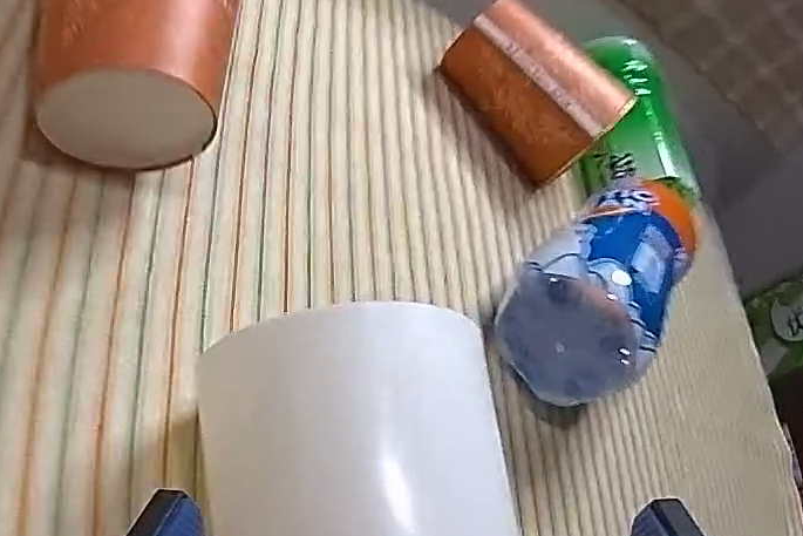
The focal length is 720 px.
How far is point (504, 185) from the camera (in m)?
0.357
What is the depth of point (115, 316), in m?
0.187
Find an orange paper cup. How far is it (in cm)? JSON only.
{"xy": [144, 5], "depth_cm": 16.5}
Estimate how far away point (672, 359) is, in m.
0.408
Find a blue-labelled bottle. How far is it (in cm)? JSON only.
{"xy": [601, 300], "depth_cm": 25.5}
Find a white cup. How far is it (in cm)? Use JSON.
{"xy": [366, 529], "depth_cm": 13.5}
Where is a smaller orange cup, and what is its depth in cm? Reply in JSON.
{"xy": [531, 87], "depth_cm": 33.2}
